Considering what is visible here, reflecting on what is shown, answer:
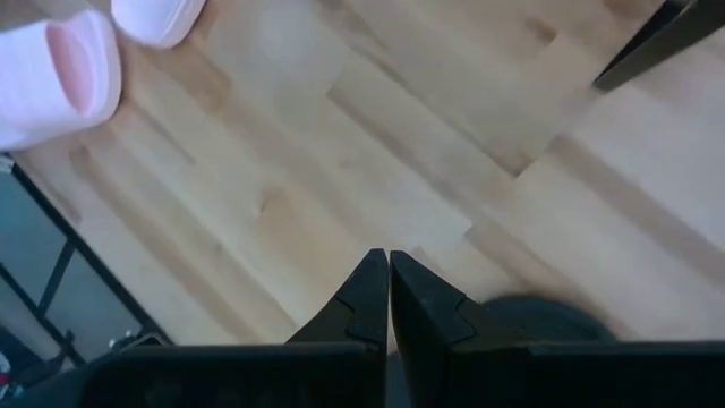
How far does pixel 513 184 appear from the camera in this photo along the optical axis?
0.26 metres

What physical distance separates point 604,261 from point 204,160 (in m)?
0.34

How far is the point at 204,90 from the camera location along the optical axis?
13.38 inches

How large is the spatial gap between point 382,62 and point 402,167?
0.08m

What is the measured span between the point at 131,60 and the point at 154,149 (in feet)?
0.30

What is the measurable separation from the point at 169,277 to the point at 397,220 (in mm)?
261

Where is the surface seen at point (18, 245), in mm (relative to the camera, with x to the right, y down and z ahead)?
(-449, 55, 478)

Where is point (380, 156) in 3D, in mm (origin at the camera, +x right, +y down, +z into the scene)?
(15, -37, 291)

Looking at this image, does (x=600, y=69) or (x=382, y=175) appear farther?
(x=382, y=175)

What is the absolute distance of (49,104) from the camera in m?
0.35

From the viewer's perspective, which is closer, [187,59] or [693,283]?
[693,283]

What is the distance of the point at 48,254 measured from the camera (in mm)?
457

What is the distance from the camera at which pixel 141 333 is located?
39.7cm

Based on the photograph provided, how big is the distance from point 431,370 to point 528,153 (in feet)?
0.72

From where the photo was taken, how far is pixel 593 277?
0.25 meters

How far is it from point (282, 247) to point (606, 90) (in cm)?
27.4

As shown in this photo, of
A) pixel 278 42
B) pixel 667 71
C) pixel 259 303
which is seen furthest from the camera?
pixel 259 303

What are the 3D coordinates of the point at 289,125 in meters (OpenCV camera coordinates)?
(-0.061, -0.067, 0.315)

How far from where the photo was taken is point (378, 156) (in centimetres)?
29.2

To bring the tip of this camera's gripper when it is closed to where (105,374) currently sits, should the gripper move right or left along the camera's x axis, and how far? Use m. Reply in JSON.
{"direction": "left", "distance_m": 0.035}

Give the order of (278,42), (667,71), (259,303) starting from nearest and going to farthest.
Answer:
(667,71), (278,42), (259,303)

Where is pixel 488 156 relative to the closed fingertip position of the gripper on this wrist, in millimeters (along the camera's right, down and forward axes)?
(81, -52, 154)

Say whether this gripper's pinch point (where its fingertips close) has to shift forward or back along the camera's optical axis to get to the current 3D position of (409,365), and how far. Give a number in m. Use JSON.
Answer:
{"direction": "back", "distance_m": 0.025}

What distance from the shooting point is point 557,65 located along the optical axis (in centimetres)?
24.1

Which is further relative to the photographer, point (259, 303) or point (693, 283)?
point (259, 303)

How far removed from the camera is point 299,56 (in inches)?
11.88

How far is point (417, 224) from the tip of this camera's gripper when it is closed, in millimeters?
183
